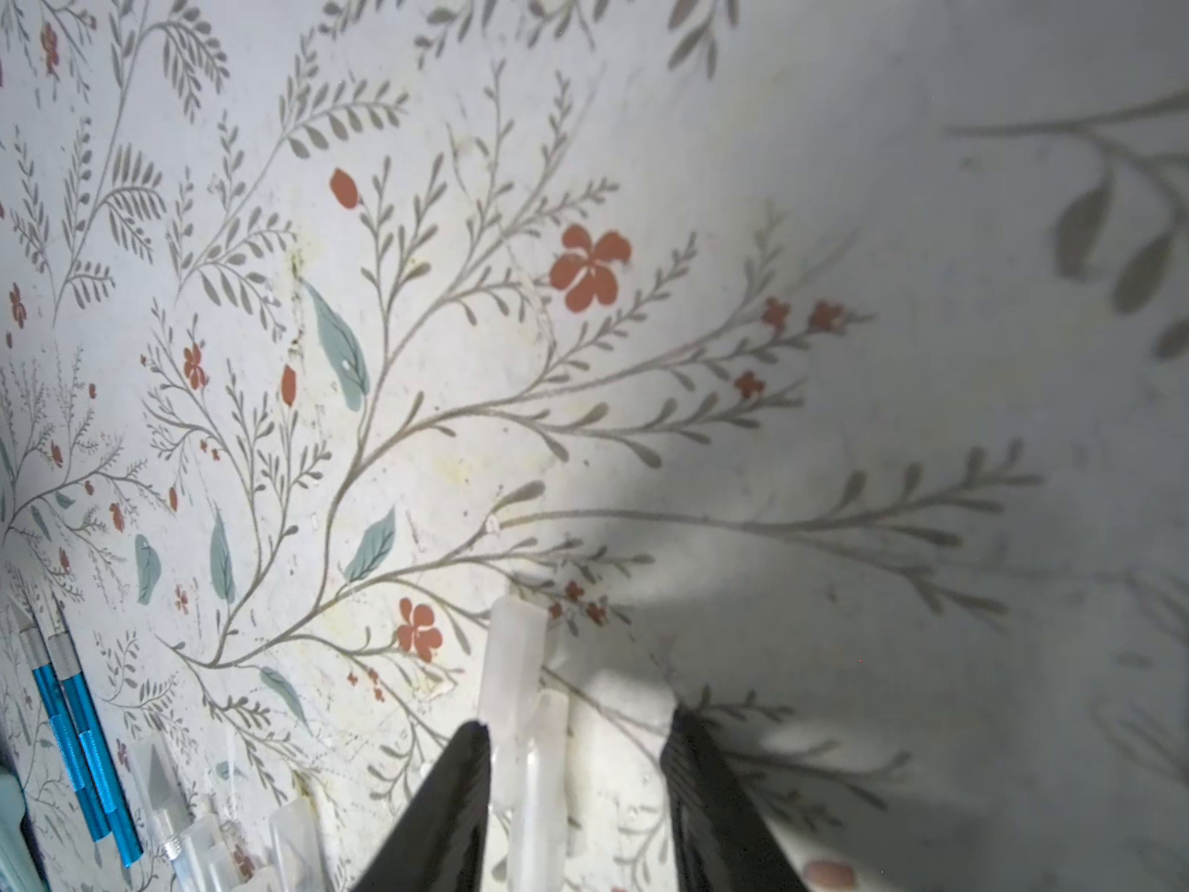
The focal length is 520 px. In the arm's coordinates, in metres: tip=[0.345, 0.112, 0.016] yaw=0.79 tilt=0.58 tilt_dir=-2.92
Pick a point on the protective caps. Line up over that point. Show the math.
Protective caps: pixel (510, 668)
Where the gripper would land: (611, 723)
Gap right in the picture ≈ -0.020 m
Gap up in the picture ≈ 0.008 m
Picture right, in the arm's axes = (cos(yaw), sin(yaw)) = (cos(0.79), sin(0.79)) = (0.704, 0.710)
Picture up, in the arm's axes = (-sin(yaw), cos(yaw)) = (-0.710, 0.704)
Move = gap right · picture right + gap up · picture up = -0.020 · (0.704, 0.710) + 0.008 · (-0.710, 0.704) = (-0.020, -0.009) m
Goal = tip + move = (0.345, 0.112) + (-0.020, -0.009) = (0.325, 0.103) m
Length of the move = √((-0.020)² + (-0.009)²) = 0.022 m
Lined up before the move (within 0.02 m)? 0.022 ≥ 0.02, so no
